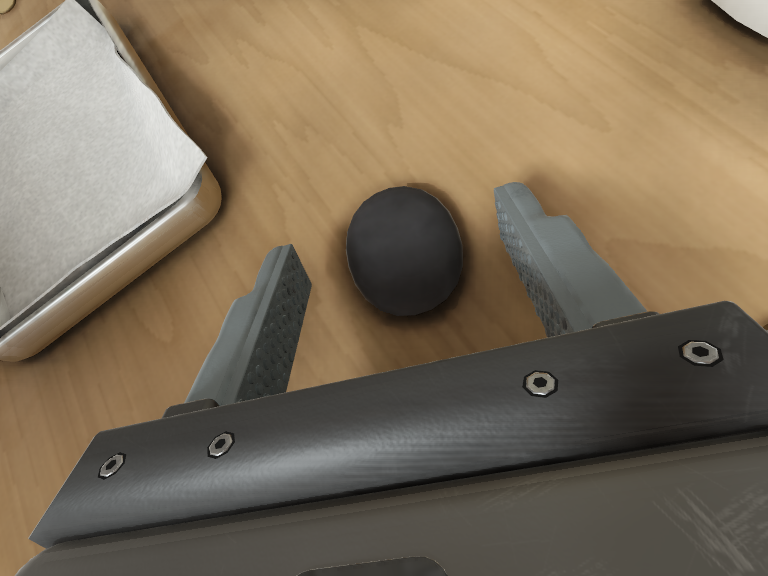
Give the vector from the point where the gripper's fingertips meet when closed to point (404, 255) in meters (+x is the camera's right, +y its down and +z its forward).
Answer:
(0.004, 0.005, 0.009)

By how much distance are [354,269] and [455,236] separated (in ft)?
0.14

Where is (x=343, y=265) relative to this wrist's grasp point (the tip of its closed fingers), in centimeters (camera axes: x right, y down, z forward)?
(-2.2, 0.8, 3.2)

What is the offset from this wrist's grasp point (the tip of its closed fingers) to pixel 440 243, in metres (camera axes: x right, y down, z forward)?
(0.018, 0.001, 0.008)

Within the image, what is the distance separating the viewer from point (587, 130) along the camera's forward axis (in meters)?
0.17

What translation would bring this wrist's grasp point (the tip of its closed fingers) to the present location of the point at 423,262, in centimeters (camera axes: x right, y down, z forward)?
(1.1, 0.8, 0.7)

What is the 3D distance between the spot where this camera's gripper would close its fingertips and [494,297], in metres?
0.05

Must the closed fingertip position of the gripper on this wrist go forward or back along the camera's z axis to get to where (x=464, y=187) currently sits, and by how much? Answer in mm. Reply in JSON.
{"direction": "forward", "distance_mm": 29}

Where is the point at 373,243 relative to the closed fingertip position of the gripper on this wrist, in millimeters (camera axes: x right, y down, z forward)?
(-9, 0, 14)

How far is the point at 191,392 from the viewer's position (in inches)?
3.91

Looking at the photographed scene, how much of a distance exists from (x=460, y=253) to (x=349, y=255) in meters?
0.04

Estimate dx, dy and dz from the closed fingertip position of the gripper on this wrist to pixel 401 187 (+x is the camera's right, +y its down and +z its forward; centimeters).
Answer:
(0.3, -2.5, 2.2)

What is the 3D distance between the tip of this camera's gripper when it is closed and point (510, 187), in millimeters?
44

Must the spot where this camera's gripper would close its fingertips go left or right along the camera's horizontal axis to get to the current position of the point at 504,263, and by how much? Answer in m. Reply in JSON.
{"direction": "right", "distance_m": 0.045}

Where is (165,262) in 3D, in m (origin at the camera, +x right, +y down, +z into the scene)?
(-0.111, -0.013, 0.207)

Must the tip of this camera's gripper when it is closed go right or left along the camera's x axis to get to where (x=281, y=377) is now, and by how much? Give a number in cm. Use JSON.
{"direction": "left", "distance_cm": 3.4}

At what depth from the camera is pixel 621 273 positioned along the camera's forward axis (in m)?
0.15

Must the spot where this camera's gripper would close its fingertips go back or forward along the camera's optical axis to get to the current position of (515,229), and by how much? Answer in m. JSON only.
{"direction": "back", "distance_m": 0.035}

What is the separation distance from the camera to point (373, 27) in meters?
0.22

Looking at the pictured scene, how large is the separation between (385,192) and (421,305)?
0.171ft
